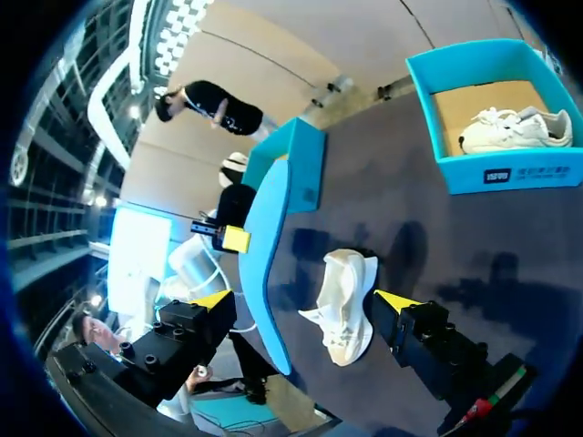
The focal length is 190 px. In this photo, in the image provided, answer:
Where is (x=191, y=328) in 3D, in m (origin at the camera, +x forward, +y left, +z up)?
(0.064, 0.049, -0.045)

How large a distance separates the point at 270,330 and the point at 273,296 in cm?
56.3

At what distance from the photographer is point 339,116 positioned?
1831 millimetres

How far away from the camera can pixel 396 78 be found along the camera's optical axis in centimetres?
115.8

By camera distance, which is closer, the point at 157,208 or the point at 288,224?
the point at 288,224

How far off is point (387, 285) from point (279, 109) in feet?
8.172

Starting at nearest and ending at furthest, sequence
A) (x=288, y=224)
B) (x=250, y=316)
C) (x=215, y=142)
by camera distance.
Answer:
(x=288, y=224) → (x=250, y=316) → (x=215, y=142)

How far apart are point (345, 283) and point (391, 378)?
0.876 ft

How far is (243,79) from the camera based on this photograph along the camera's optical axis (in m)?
1.664

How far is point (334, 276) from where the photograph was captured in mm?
419

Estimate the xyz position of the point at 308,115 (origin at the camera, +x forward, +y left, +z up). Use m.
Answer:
(2.317, -0.054, 1.481)

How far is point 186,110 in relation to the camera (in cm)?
160.7

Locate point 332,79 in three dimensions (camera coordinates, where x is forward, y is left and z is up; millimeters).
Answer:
(1837, -336, 1757)

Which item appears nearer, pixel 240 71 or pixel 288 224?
pixel 288 224

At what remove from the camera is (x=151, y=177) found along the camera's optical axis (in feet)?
4.888

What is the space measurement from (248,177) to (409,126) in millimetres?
697

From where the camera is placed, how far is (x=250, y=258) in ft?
0.610

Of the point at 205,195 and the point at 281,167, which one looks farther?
the point at 205,195

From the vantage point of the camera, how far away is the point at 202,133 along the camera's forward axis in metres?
1.786

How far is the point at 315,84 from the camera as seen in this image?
189.0cm

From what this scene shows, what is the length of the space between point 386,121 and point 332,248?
407 mm

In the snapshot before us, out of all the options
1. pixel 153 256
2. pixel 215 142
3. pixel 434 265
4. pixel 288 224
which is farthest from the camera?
pixel 215 142

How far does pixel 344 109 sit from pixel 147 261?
2541 millimetres
